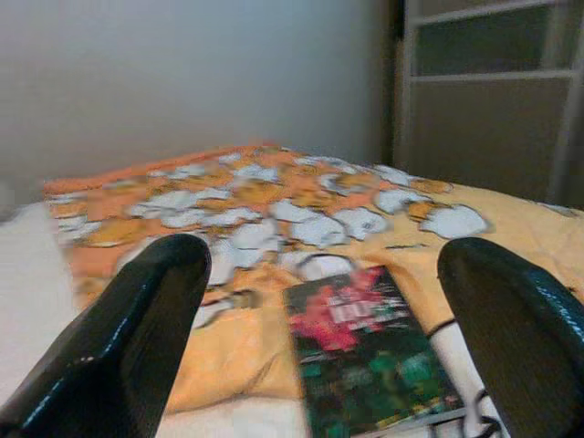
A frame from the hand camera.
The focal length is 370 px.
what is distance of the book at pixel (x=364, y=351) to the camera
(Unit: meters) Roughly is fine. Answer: 0.38 meters
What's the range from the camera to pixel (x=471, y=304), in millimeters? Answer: 88 millimeters
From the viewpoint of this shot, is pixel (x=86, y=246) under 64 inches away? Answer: yes
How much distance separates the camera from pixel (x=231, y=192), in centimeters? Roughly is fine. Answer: 93 centimeters
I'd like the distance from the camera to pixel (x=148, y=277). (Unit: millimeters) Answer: 73 millimeters
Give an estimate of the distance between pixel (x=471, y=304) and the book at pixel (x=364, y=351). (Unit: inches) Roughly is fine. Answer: 13 inches
